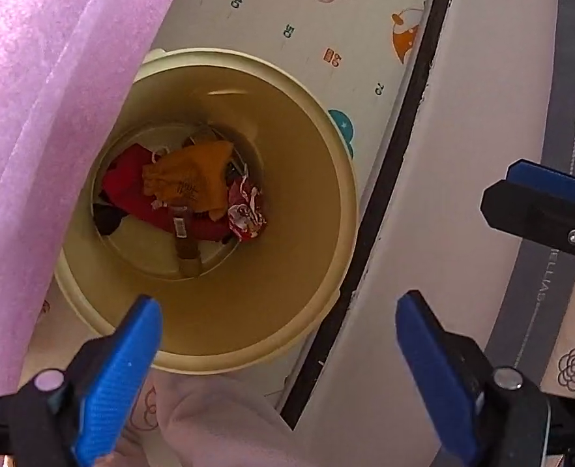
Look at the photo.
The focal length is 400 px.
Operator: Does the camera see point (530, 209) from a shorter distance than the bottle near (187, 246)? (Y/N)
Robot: Y
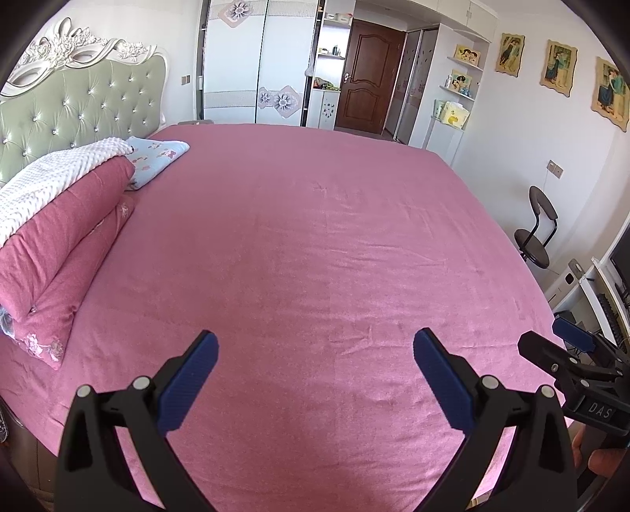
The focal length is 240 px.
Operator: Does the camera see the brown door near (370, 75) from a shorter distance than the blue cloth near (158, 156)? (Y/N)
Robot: N
